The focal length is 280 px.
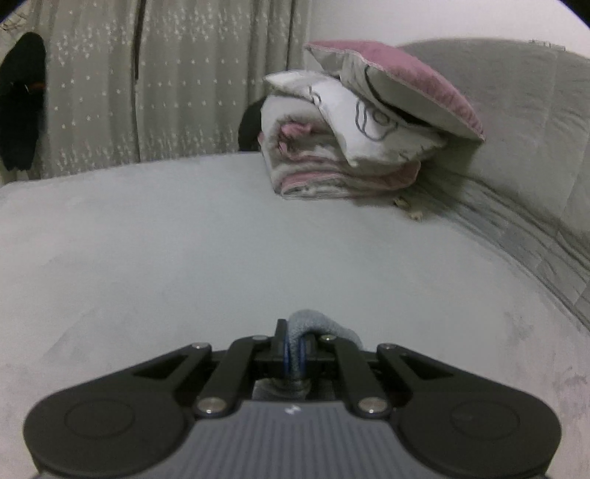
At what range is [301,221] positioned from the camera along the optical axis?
2.011ft

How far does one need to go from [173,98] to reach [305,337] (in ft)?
7.020

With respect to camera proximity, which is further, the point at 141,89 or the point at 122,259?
the point at 141,89

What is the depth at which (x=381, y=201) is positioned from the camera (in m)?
0.762

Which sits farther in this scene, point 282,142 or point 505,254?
point 282,142

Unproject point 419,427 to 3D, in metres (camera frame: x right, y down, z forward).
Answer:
(0.028, 0.037, 0.049)

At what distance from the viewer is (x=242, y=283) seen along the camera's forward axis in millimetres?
414

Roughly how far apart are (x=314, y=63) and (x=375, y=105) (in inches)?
59.95

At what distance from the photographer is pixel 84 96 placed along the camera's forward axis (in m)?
1.329

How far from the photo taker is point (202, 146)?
1.926 m

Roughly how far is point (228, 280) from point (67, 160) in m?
2.123

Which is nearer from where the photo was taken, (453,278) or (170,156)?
(453,278)

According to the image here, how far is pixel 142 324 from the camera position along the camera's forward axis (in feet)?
1.055

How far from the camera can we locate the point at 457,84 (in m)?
0.635

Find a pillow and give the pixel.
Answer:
(398, 81)

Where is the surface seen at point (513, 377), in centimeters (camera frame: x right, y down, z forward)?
(30.4, 16.0, 26.3)

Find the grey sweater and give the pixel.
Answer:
(313,327)

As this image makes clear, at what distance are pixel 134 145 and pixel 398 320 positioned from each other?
83.49 inches

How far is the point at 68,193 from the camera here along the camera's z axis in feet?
2.482
